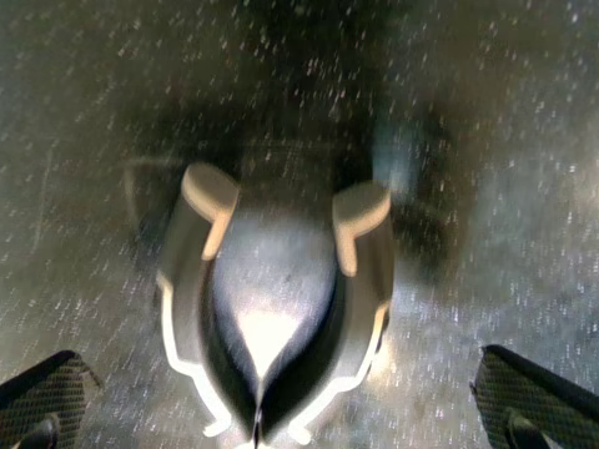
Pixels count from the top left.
[request] Hey, is the pliers seen at (179, 293) within 10 millimeters of your fingertips right now? Write 1 for yes and 0 for no.
[reply] 0
